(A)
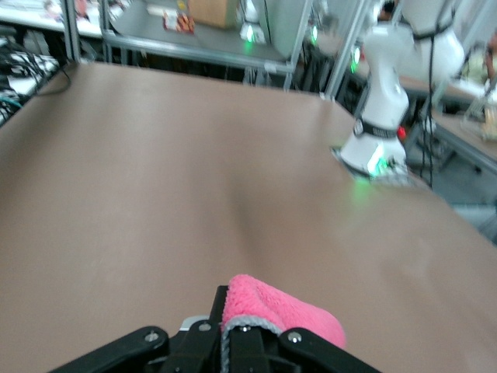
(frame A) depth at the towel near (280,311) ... 136mm
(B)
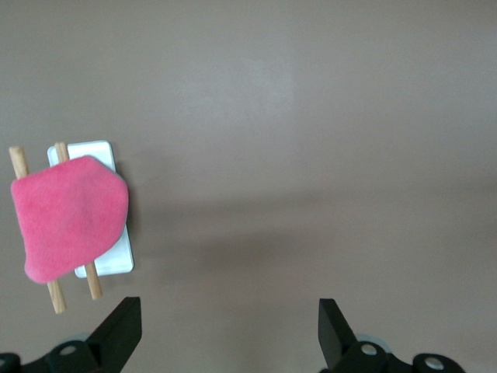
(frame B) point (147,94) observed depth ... 509mm
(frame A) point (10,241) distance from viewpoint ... 481mm
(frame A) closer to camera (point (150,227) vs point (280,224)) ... point (150,227)
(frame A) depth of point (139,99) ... 1062mm
